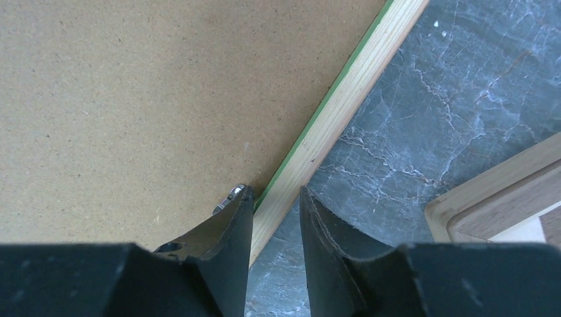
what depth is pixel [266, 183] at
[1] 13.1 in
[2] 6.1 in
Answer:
2
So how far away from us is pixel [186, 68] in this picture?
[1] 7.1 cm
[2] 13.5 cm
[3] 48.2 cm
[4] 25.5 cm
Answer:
2
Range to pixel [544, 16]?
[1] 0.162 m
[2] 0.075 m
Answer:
1
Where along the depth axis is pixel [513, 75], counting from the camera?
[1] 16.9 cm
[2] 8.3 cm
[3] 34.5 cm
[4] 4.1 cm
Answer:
1
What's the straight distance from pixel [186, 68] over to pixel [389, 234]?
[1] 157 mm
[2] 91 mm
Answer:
1
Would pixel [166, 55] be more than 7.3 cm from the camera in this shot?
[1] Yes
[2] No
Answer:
1
